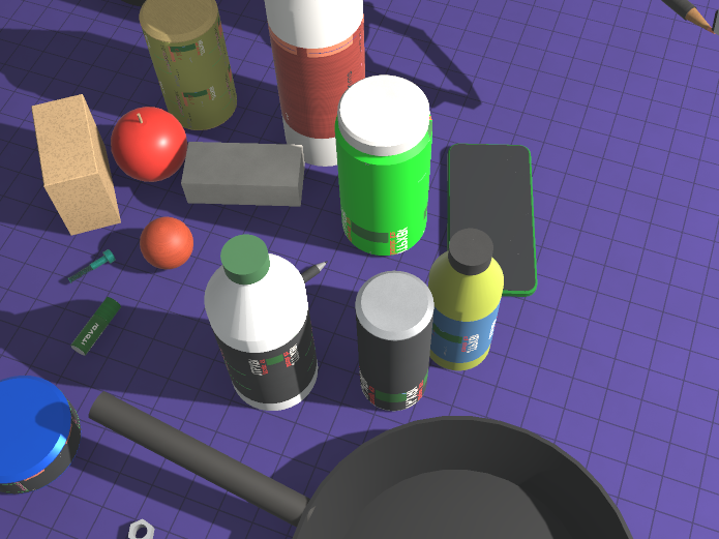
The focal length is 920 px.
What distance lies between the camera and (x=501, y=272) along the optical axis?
0.66 meters

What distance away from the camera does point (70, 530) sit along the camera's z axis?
0.68 m

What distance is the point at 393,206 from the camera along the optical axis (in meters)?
0.72

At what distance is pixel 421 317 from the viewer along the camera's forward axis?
607 millimetres

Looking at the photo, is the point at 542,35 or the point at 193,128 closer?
the point at 193,128

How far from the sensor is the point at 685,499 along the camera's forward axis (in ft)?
2.21

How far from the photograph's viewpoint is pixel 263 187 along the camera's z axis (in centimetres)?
79.5

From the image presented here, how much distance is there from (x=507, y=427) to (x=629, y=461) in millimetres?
107

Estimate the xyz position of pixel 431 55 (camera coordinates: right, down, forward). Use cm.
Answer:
(7.1, -21.0, 90.3)

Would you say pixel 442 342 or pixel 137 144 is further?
pixel 137 144

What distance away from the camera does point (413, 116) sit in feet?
2.19

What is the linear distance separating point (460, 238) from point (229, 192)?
26.1cm

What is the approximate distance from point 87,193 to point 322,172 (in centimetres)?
20.6

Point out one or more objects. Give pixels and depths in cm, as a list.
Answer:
- ball (167, 243): 75.3 cm
- box (75, 165): 75.3 cm
- bottle (262, 325): 60.6 cm
- can (19, 435): 67.8 cm

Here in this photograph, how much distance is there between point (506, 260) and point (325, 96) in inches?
8.01

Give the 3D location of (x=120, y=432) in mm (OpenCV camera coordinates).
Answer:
(-169, 115, 647)

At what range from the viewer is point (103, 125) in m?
0.87

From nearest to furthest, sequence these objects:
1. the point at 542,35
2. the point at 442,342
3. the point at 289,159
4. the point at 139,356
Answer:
the point at 442,342 → the point at 139,356 → the point at 289,159 → the point at 542,35
